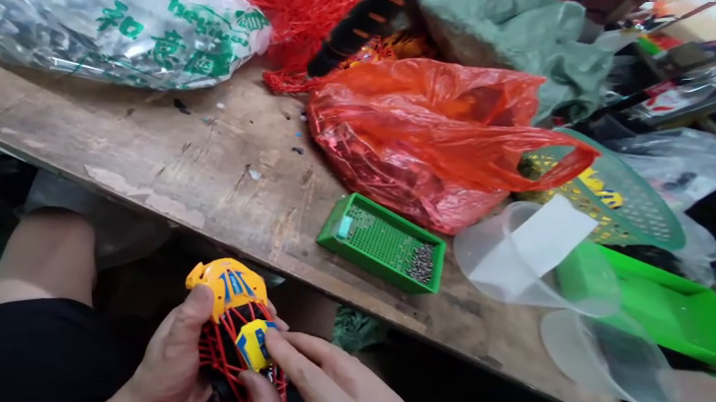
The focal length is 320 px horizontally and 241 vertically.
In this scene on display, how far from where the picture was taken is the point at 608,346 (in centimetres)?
58.7

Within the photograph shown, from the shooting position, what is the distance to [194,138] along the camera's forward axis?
0.316m

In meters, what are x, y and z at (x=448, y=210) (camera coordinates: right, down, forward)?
(0.099, 0.016, 0.454)

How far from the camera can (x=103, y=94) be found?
0.269 m

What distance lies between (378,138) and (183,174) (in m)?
0.251

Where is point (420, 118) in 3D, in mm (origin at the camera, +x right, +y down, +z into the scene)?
(62, -122, 403)

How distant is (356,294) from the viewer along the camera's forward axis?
351 mm

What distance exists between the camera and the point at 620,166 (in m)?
0.798

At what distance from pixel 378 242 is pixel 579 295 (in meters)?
0.343

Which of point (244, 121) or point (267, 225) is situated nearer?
point (267, 225)

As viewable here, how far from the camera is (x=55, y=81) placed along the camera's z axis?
0.788ft

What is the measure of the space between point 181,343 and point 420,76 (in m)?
0.450

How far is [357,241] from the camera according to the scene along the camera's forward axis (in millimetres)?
375

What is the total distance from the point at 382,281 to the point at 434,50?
601 mm

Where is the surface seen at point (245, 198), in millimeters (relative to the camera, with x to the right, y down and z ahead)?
(-115, -2, 321)

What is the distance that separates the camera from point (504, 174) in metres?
0.475

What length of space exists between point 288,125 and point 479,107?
0.321 m

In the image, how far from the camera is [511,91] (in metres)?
0.465

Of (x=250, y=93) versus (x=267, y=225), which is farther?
(x=250, y=93)

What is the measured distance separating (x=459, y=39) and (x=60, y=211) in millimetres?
682
